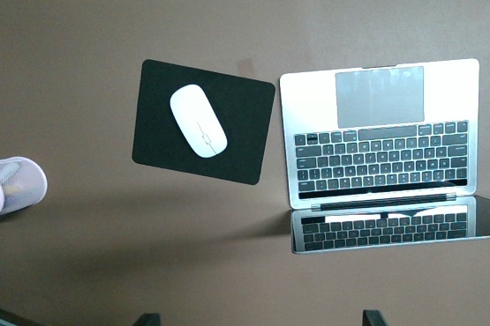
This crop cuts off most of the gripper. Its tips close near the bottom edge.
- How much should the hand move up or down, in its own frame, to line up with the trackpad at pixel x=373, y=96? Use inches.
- It's 6.9 inches up.
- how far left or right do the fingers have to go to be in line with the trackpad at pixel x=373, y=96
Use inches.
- Maybe 5.7 inches right.
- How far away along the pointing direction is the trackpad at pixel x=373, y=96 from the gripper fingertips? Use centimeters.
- 37.5 centimeters along the approach axis.
